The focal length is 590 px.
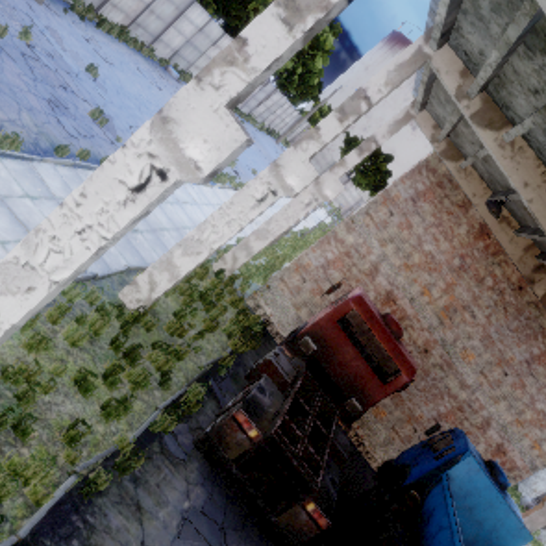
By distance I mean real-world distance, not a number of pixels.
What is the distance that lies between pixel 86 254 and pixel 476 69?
25.5 feet

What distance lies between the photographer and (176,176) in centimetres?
615

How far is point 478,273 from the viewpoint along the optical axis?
18880 millimetres

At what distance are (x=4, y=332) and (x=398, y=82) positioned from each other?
8.18m

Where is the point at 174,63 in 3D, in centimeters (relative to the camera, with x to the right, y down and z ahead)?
(-592, -1225, 3882)

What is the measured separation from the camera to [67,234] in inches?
253

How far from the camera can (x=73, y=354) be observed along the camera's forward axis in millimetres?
10043

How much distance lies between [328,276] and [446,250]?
12.6ft

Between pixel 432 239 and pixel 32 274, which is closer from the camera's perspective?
pixel 32 274

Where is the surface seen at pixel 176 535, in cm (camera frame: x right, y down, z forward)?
(-155, 422, 893)

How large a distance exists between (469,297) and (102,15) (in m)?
21.4

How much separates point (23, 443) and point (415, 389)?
14497 millimetres

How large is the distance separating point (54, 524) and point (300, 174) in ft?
25.2

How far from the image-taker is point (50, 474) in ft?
23.7

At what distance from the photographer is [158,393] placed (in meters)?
11.5

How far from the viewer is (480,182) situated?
17.9 meters

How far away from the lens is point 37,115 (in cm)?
1587

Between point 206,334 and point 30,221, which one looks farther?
point 206,334

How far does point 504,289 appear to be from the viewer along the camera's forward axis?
1877cm

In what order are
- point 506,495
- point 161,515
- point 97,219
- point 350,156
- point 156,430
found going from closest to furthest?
point 97,219
point 161,515
point 156,430
point 506,495
point 350,156

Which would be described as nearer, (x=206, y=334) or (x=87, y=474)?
(x=87, y=474)

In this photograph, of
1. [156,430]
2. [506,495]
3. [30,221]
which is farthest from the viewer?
[506,495]

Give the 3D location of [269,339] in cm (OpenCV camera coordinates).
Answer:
(-12, 235, 1980)
